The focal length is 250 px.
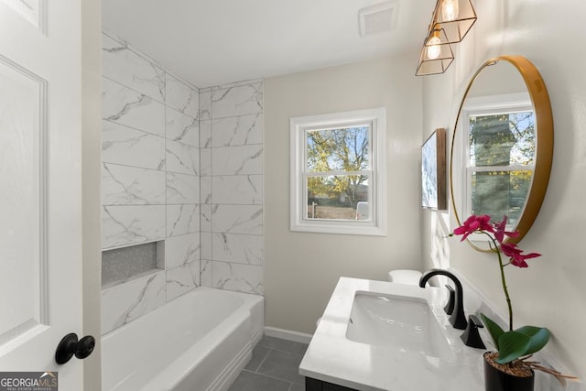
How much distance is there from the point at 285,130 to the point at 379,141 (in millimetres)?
907

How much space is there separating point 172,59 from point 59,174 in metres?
2.06

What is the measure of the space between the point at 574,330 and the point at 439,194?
0.93 m

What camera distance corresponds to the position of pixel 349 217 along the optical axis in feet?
7.77

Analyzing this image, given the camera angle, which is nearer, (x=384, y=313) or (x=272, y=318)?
(x=384, y=313)

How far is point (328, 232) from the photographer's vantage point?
2314 mm

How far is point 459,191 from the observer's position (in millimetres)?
1165

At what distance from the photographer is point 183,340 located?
2.25 metres

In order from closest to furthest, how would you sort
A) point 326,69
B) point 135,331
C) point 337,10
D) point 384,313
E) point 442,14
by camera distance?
point 442,14, point 384,313, point 337,10, point 135,331, point 326,69

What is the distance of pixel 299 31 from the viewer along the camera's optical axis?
6.04ft

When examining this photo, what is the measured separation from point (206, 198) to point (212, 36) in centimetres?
156

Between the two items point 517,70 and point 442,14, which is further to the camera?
point 442,14

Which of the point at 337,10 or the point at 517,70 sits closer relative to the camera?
the point at 517,70

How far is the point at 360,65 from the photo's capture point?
2.23 m

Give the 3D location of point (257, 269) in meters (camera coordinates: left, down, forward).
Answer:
(0.36, 0.77, 2.54)

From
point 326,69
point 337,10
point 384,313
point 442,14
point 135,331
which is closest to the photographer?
point 442,14

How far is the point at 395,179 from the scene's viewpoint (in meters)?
2.14

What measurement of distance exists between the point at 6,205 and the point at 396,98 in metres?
2.37

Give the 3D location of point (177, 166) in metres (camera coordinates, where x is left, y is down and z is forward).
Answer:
(1.16, -0.29, 2.46)

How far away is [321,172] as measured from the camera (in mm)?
2463

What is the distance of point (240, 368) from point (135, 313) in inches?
38.4

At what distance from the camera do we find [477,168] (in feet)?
3.26

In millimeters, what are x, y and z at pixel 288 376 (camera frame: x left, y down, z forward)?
(32, 1416, 1918)
